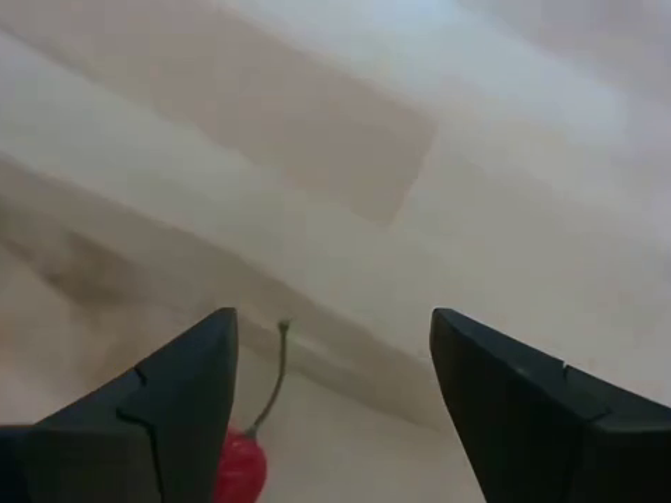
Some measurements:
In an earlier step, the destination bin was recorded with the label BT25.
How far is the small red cherry near [238, 461] from my fingertips? Tell me briefly.
2.1 inches away.
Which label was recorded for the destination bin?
The destination bin was recorded with the label BT25.
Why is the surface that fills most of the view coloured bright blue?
The surface is not bright blue; it is a pale beige colour.
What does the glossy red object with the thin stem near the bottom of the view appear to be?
It appears to be a small fruit, such as a cherry.
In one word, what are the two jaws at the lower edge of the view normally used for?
Grasping
